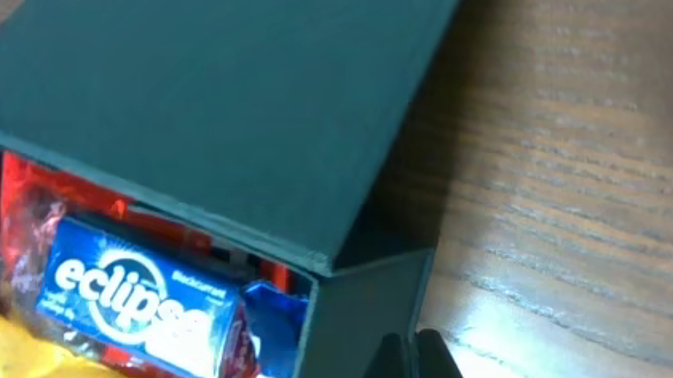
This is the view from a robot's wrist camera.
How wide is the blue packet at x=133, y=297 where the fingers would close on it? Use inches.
1.4
